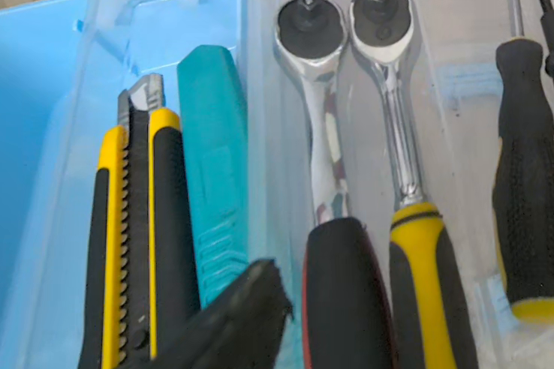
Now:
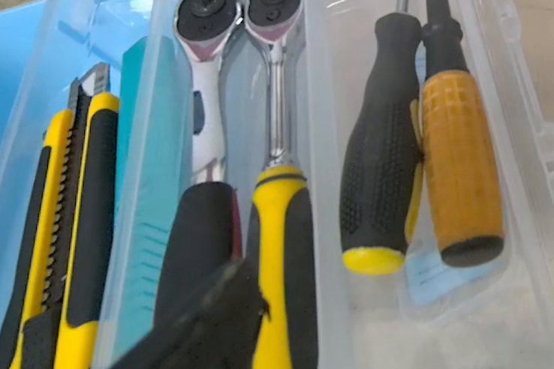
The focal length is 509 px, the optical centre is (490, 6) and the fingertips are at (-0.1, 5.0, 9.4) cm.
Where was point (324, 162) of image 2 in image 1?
[453, 197]
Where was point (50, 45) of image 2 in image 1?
[91, 52]
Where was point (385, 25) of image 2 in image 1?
[511, 52]
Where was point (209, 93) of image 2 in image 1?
[322, 117]
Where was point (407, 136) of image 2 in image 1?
out of view
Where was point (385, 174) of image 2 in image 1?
out of view
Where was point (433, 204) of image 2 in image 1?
out of view
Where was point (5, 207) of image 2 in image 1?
[60, 238]
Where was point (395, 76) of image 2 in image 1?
[537, 108]
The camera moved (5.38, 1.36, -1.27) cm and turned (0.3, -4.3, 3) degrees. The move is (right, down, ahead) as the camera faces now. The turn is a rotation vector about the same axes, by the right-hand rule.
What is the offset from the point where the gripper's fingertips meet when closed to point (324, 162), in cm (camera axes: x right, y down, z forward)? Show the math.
Same point in image 1: (453, 197)
Lens distortion: small
Corrected for the turn = (453, 197) rotated by (-0.3, 4.3, -3) degrees = (501, 200)
Parallax in x = 501 - 324 = 177 px
Pixels from centre = 501 - 490 = 11 px
Depth = (focal length × move right - pixels from centre × move ahead) / parallax = (509 × 5.38 - 11 × (-1.27)) / 177 = (2738.42 - (-13.97)) / 177 = 2752.39 / 177 = 15.6 cm
Right of the camera ≈ -5.1 cm
Down from the camera ≈ 4.4 cm
Offset = (right, down, depth) - fingertips = (-5.1, 4.4, 15.6) - (-0.1, 5.0, 9.4) = (-5.0, -0.6, 6.2) cm
Is that point where the fingertips would close? no
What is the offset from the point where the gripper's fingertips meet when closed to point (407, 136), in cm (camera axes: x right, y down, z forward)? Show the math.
Same point in image 1: out of view, so can't triangulate
Estimated depth ≈ 15.9 cm
Right of the camera ≈ -2.6 cm
Down from the camera ≈ 3.8 cm
Offset = (right, down, depth) - fingertips = (-2.6, 3.8, 15.9) - (-0.1, 5.0, 9.4) = (-2.5, -1.2, 6.5) cm
Is that point where the fingertips would close? no
